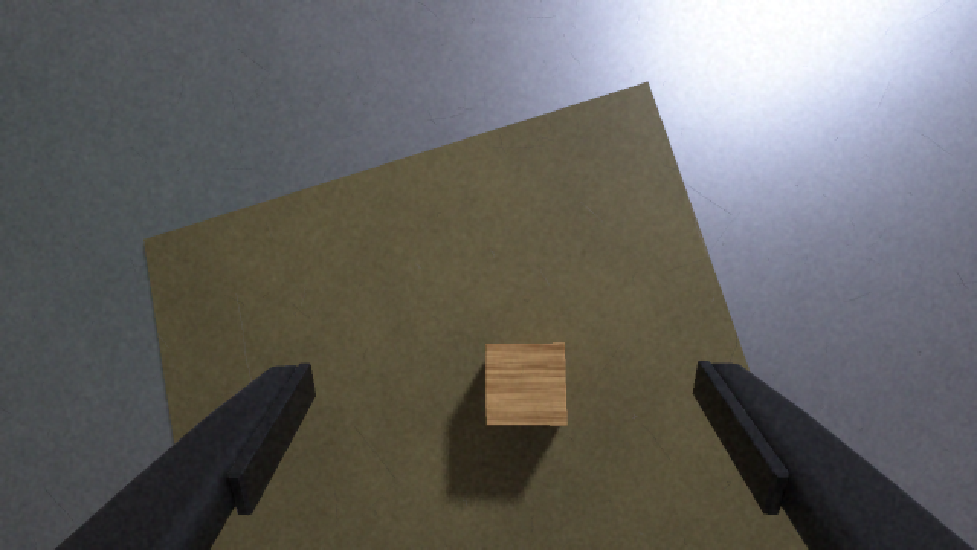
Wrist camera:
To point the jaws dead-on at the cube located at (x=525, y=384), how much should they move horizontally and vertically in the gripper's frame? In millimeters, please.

Right: 10 millimeters / down: 56 millimeters

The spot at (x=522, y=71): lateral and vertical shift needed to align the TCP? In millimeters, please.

Right: 11 millimeters / up: 55 millimeters

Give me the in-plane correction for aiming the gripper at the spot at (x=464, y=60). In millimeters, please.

Left: 18 millimeters / up: 60 millimeters

